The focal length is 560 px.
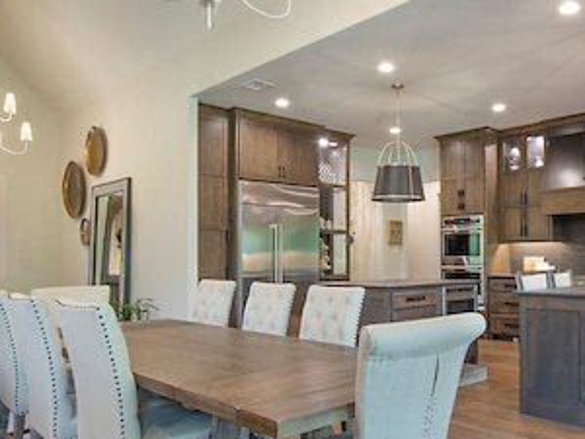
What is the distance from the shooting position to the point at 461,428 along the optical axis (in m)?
3.38

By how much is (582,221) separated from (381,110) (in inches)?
113

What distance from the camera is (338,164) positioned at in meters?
7.43

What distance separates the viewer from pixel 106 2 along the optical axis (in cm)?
611

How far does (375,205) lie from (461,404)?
5401mm

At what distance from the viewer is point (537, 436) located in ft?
10.2

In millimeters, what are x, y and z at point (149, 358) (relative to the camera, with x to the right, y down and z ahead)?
(-594, 603, 2521)

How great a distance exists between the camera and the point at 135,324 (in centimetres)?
382

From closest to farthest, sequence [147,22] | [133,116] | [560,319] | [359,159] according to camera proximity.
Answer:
[560,319] < [147,22] < [133,116] < [359,159]

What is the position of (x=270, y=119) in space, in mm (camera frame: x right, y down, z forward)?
(-203, -1116, 6656)

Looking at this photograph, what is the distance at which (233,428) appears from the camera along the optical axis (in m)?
2.12

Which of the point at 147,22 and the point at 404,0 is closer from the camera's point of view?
the point at 404,0

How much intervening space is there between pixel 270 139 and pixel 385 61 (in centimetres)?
221

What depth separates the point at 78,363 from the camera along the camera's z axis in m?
2.25

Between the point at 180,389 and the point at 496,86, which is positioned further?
the point at 496,86

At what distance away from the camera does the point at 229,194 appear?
6359 millimetres

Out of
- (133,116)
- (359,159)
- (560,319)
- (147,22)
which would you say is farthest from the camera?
(359,159)

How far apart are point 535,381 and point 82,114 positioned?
23.3 feet

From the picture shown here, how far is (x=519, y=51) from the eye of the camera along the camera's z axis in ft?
14.4

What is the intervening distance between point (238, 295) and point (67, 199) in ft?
12.9

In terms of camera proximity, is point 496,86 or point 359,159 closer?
point 496,86

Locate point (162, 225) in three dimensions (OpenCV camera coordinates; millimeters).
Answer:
(-1319, 85, 6317)

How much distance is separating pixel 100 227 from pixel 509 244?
533cm
